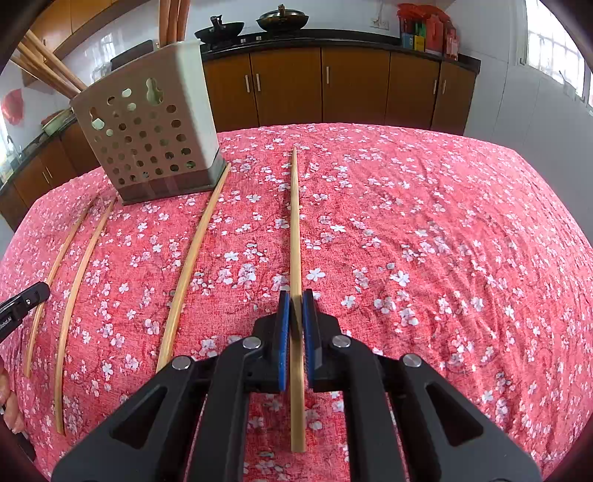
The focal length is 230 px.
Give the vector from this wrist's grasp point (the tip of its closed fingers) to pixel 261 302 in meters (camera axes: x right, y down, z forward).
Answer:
(-0.021, 0.000, 0.001)

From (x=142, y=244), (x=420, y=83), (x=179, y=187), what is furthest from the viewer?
(x=420, y=83)

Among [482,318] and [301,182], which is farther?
[301,182]

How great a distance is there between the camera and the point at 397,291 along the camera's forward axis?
128 millimetres

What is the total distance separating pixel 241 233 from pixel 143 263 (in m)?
0.084

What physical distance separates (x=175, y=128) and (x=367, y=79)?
1.312m

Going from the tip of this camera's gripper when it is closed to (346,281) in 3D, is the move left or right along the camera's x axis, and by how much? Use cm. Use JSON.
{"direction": "right", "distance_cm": 3.0}

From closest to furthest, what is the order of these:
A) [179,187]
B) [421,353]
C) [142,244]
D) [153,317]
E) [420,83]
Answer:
[421,353]
[153,317]
[142,244]
[179,187]
[420,83]

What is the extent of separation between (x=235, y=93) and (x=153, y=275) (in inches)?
48.83

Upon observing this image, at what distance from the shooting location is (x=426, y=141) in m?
0.273

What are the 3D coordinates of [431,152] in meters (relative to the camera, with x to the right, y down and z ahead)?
(0.180, -0.117, 0.249)

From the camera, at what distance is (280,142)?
10.28 inches

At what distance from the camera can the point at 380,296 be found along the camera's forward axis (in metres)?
0.127

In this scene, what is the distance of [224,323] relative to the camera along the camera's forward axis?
0.121m

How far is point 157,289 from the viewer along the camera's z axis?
0.136m

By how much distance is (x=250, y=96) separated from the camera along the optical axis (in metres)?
1.063

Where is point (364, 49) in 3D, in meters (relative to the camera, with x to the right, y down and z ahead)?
(0.374, -1.047, 0.883)

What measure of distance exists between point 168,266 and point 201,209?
6.2 centimetres

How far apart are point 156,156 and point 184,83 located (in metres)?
0.076

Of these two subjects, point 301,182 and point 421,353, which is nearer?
point 421,353

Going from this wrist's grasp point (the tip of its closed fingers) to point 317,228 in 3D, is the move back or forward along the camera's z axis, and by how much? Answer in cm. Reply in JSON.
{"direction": "forward", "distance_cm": 3.7}

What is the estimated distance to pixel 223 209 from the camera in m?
0.186

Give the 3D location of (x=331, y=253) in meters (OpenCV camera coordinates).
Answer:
(0.023, 0.008, 0.151)

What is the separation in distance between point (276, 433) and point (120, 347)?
0.113 meters

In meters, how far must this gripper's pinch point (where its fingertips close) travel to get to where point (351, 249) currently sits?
0.053

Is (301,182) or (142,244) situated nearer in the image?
(142,244)

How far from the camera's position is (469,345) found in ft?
0.322
